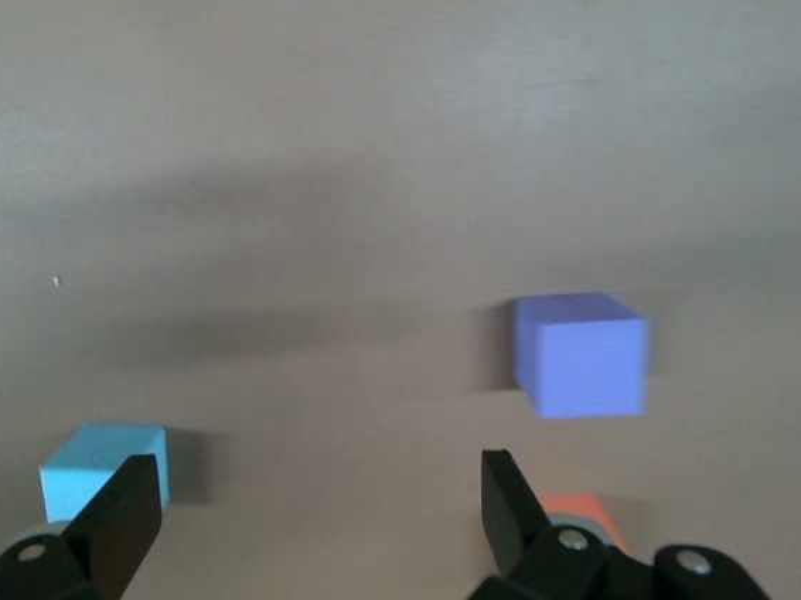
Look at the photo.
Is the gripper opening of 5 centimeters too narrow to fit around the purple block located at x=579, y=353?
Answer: yes
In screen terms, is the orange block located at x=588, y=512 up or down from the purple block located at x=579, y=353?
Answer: down
